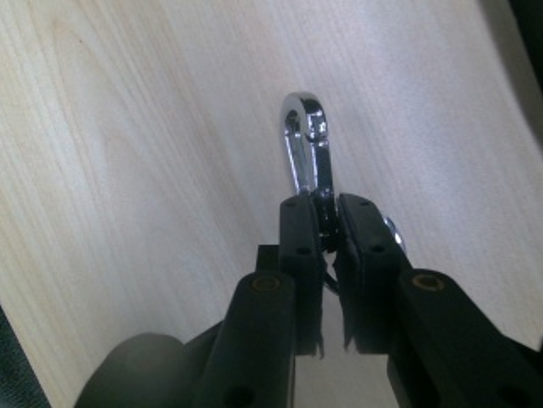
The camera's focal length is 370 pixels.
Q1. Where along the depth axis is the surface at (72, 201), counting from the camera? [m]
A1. 0.141 meters

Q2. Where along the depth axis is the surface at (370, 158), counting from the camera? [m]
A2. 0.124 meters

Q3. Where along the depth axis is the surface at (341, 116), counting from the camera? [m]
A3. 0.123 meters

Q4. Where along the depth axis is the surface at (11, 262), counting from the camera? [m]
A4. 0.147 meters

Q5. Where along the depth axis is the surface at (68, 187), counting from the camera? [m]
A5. 0.140 meters

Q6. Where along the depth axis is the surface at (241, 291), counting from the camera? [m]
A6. 0.071 meters

